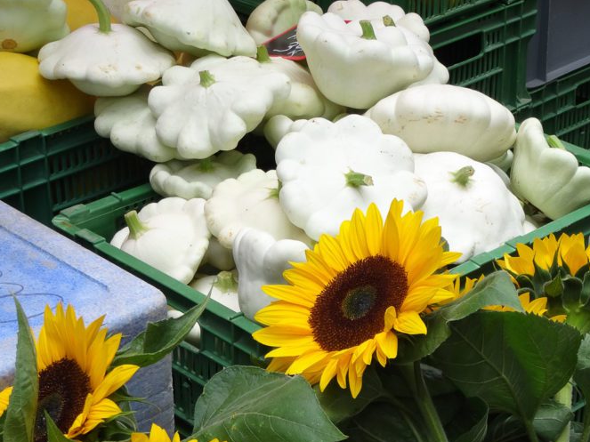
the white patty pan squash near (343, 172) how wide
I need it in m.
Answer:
It measures about 0.140 metres.
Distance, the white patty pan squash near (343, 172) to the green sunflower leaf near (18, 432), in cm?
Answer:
I get 65.2 centimetres.
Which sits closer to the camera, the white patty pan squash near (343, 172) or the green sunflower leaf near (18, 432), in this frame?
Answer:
The green sunflower leaf is nearer the lens.
